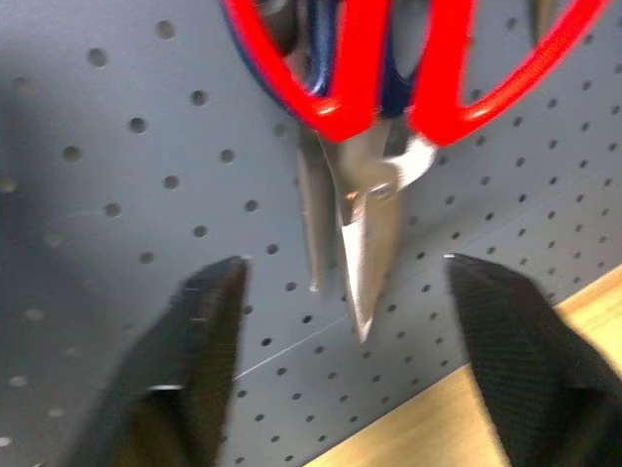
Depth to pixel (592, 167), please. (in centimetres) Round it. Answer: roughly 24 centimetres
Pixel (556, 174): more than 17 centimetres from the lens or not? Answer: yes
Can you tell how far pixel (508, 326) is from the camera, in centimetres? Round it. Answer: roughly 7 centimetres
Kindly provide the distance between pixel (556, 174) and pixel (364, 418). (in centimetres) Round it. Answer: roughly 20 centimetres
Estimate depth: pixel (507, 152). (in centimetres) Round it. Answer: roughly 21 centimetres
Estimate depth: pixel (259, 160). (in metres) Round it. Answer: roughly 0.16 metres
